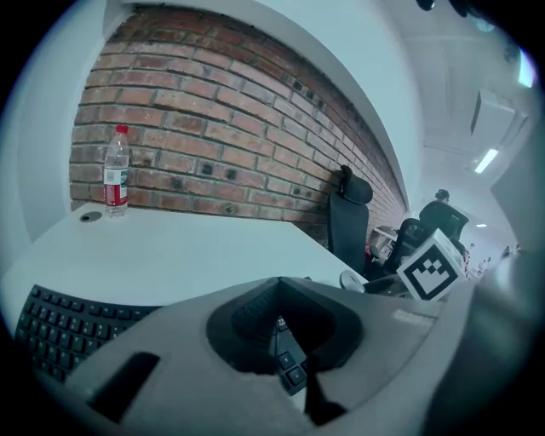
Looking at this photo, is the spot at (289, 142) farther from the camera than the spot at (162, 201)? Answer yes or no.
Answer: yes
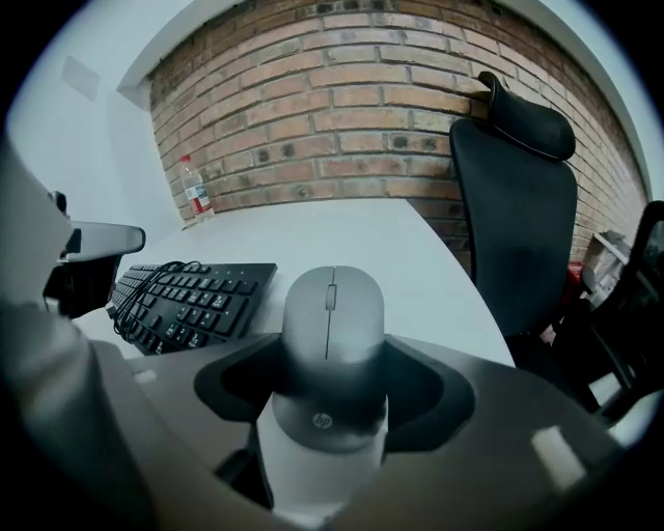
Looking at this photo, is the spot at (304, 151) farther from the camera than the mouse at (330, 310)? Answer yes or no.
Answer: yes
